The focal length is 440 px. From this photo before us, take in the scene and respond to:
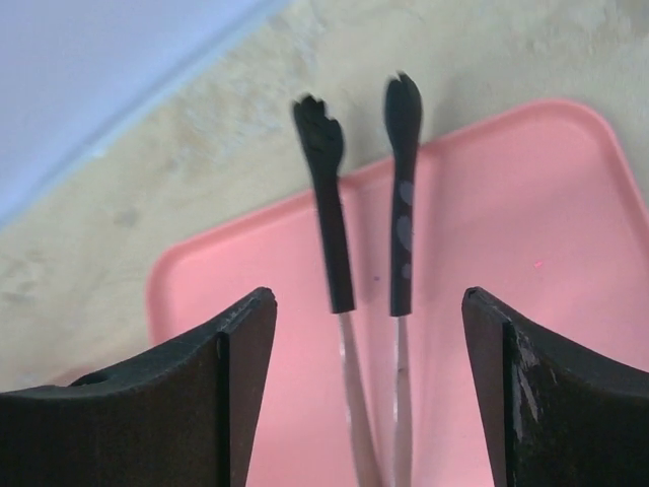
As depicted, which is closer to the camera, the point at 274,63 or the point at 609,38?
the point at 609,38

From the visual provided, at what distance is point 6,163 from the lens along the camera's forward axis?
41.0cm

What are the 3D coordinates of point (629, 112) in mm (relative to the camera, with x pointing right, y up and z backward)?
(159, 69, -214)

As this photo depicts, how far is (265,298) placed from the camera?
13.8 cm

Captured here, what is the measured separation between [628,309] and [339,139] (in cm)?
18.0

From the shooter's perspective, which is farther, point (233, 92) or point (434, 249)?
point (233, 92)

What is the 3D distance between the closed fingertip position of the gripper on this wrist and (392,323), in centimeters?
10.7

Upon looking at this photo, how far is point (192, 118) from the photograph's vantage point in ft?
1.138

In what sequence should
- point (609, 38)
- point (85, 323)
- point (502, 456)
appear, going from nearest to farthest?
point (502, 456) < point (609, 38) < point (85, 323)

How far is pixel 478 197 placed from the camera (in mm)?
239

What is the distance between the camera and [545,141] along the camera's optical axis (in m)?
0.227

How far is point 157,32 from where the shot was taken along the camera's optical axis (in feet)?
1.148

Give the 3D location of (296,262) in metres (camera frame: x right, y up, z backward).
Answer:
(-0.017, -0.012, -0.283)

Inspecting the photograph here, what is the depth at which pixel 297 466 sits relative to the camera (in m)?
0.261

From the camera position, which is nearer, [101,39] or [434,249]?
[434,249]

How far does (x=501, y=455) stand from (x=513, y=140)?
0.182 metres

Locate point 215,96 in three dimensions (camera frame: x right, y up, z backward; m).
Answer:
(-0.080, 0.109, -0.340)

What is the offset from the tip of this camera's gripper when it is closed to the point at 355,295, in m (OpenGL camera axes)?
(0.004, -0.013, -0.114)

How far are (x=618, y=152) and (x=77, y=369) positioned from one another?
15.51 inches

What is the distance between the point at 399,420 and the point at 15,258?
1.187 ft

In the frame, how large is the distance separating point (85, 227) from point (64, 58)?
12.7 centimetres

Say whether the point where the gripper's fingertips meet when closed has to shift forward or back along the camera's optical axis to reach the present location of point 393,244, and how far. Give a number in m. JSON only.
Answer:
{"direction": "forward", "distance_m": 0.076}

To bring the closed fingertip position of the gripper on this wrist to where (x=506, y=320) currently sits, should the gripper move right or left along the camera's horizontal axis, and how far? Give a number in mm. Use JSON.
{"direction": "right", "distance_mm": 30}

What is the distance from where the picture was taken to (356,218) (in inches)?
10.62

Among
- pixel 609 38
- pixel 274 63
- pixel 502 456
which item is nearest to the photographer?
pixel 502 456

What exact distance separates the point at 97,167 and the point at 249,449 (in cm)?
32.9

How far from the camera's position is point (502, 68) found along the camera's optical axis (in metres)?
0.247
